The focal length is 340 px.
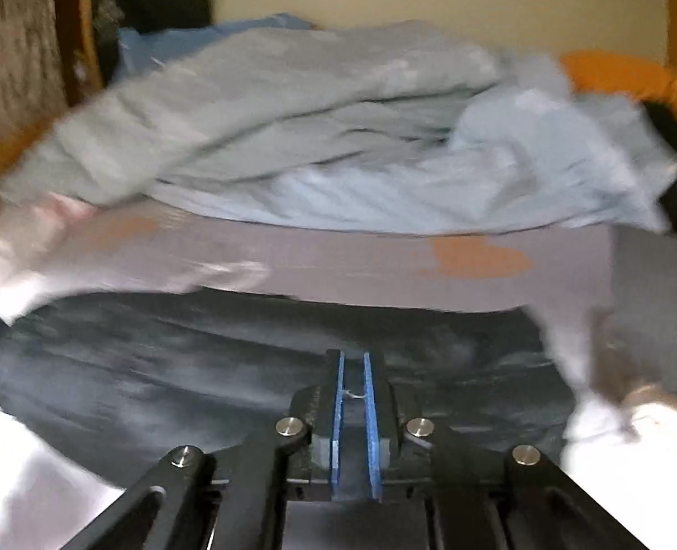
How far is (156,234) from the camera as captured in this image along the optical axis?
20.89 inches

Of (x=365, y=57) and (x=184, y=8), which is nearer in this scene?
(x=365, y=57)

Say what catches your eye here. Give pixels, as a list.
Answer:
- orange pillow [628, 79]

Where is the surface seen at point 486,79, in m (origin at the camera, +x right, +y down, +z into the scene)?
(0.271, -0.364, 0.520)

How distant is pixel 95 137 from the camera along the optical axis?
0.59m

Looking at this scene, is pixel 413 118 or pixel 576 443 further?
pixel 413 118

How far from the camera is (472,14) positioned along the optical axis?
0.67 metres

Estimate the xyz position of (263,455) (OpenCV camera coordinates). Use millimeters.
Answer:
(-17, 41, 70)

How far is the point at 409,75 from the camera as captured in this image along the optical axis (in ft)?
1.73

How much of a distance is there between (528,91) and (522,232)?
9.65 inches

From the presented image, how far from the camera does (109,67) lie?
2.790 feet

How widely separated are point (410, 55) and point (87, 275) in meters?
0.68

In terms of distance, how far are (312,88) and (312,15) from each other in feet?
1.48

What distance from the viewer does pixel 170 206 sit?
603 millimetres

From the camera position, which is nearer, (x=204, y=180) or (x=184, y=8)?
(x=204, y=180)

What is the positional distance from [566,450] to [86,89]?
155.2 centimetres

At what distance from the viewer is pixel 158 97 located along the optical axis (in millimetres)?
591

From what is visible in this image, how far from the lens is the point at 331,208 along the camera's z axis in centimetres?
47.3
